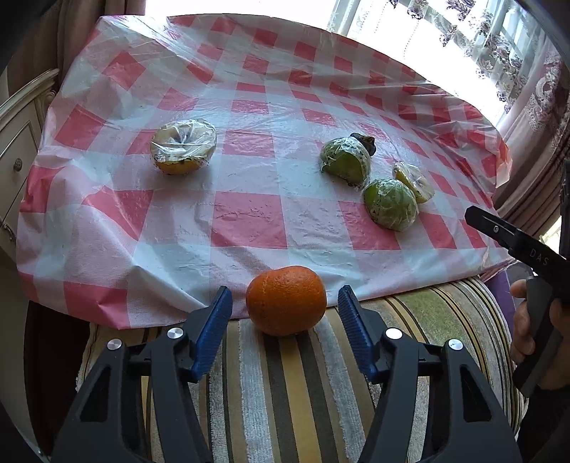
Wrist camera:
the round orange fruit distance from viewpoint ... 10.3 cm.
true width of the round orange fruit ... 4.2 cm.
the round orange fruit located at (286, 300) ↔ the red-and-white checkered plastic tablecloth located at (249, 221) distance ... 8.6 cm.
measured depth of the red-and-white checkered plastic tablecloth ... 17.2 cm.
